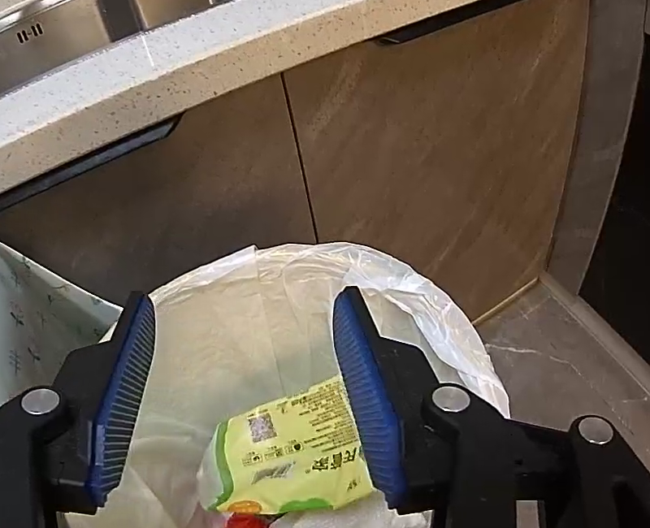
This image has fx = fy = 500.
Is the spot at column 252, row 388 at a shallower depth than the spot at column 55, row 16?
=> yes
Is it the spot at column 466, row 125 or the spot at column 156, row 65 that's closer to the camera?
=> the spot at column 156, row 65
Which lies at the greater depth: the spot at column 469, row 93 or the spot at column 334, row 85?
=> the spot at column 469, row 93
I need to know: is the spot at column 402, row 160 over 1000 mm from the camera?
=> no
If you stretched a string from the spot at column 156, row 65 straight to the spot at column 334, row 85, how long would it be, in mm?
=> 181 mm
